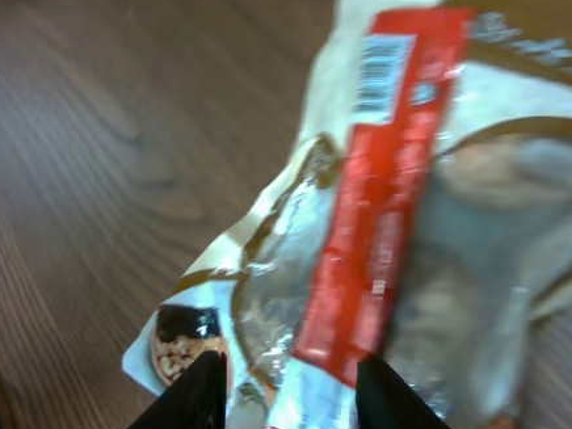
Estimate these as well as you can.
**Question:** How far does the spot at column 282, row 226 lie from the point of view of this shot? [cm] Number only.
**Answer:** 17.4

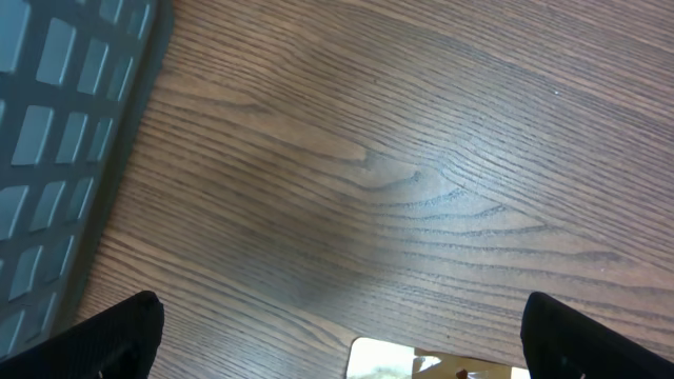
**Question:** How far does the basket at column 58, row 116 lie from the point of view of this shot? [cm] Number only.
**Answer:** 15.5

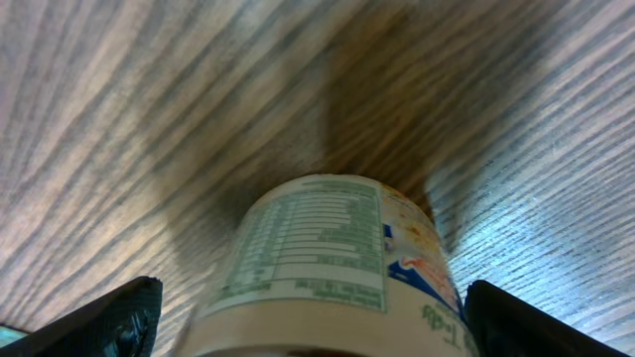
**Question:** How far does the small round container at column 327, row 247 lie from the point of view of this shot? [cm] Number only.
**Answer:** 7.1

